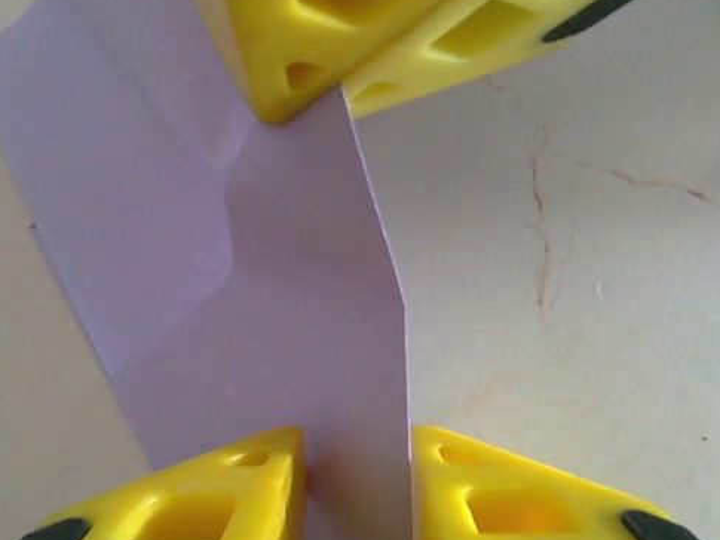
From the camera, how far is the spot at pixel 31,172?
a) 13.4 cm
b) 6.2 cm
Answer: a) 13.4 cm
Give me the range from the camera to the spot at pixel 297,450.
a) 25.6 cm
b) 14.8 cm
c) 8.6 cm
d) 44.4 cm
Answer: c) 8.6 cm
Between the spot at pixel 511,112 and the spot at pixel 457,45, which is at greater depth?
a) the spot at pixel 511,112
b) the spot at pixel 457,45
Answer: a) the spot at pixel 511,112
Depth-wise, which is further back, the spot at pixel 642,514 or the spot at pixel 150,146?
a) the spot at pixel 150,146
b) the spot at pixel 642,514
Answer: a) the spot at pixel 150,146
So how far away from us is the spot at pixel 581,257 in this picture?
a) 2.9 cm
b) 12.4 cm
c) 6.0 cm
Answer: b) 12.4 cm
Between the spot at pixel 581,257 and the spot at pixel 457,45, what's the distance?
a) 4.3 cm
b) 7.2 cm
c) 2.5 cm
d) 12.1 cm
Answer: b) 7.2 cm
